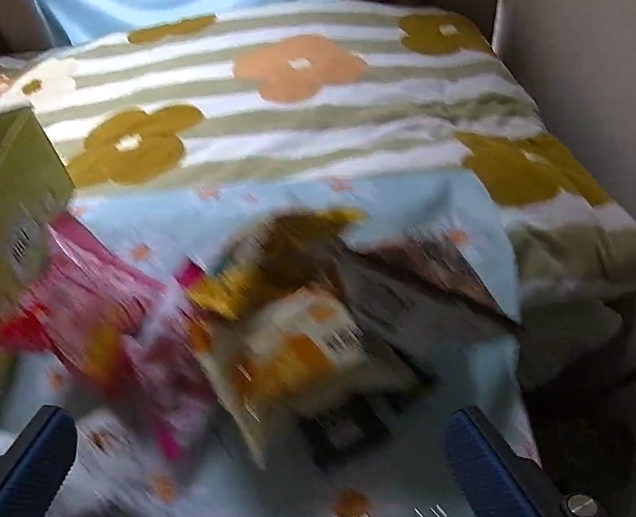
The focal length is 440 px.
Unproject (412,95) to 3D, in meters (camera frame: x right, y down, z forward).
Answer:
(0.195, -0.323, 0.819)

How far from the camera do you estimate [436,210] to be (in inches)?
15.43

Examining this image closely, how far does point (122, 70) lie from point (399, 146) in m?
0.737

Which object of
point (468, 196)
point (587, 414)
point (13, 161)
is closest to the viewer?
point (13, 161)

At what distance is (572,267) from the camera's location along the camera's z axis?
507 mm

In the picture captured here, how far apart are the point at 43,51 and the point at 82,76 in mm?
556

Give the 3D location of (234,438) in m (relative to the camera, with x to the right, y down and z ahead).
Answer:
(-0.054, 0.121, 0.273)

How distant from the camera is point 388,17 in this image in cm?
104.0

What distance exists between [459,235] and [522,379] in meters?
0.392

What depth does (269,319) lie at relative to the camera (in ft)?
0.835

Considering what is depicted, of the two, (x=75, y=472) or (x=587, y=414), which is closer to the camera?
(x=75, y=472)

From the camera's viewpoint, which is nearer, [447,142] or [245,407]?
[245,407]

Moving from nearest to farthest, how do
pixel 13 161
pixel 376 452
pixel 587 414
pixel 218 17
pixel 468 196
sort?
pixel 376 452 < pixel 13 161 < pixel 468 196 < pixel 587 414 < pixel 218 17

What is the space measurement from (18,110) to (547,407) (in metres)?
0.879

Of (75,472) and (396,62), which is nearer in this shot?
(75,472)

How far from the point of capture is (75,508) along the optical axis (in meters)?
0.235

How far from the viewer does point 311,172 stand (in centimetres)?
68.3

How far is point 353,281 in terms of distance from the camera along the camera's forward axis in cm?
23.8

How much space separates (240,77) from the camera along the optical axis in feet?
2.916

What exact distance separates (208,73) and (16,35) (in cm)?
100.0

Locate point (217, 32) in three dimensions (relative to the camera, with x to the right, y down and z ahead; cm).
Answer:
(-24.4, -59.8, 101.8)

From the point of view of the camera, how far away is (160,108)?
33.34 inches

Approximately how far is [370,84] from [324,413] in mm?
747
